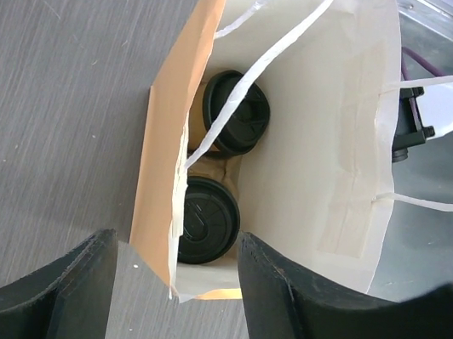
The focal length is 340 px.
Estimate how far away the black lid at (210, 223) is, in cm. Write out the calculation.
Physical span: about 7.9 cm
Opposite edges: (205, 263), (216, 181)
Apparent span = sqrt((216 - 205)^2 + (263 - 181)^2) = 83 px
Depth = focal length * physical span / apparent span = 340 * 7.9 / 83 = 32.4 cm
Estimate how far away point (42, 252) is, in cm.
40.0
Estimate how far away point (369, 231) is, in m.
0.213
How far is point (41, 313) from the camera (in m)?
0.068
